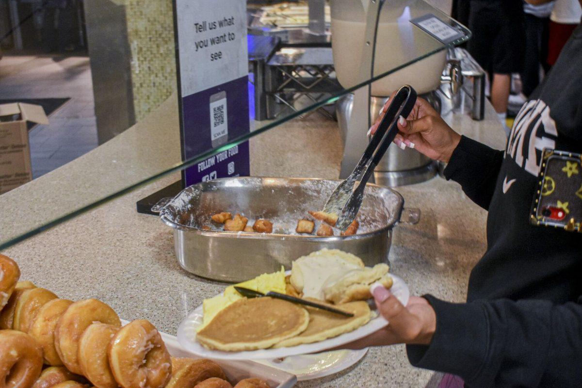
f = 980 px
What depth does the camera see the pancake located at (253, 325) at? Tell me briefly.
That's 1.18 meters.
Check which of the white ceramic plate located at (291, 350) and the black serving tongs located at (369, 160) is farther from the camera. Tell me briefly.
It would be the black serving tongs.
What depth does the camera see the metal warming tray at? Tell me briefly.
The depth is 2.03 meters.
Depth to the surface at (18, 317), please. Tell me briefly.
Roughly 1.38 meters from the viewpoint.
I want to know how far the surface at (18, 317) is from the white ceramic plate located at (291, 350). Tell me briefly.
approx 0.46 meters
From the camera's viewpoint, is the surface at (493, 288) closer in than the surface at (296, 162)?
yep
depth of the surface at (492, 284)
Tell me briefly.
The camera is 1.41 meters from the surface at (492, 284).
